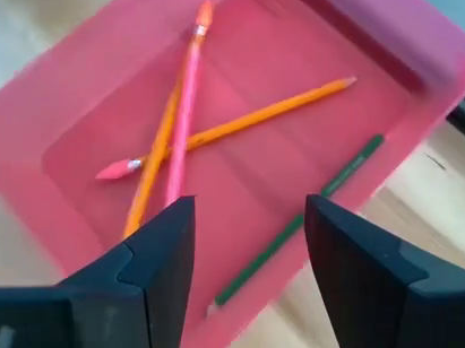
> Can you see if the green pencil at pixel (334, 184) is left of the fingertips? Return a boolean.
false
> find the forward offset of the pink pencil at pixel (204, 20) from the fingertips along the gripper's axis
20.3 cm
> Could you tell me how far to the left or right the pink pencil at pixel (204, 20) is from the fingers?
2.2 cm left
> How far is the pink shallow plastic tray at pixel (319, 22) from the end of the gripper fingers?
22.3 cm
> Up or down in the image to point at the pink pencil at pixel (204, 20)?
up
> After going 20 cm forward, am I still short of the green pencil at pixel (334, 184)? Return a boolean.
false
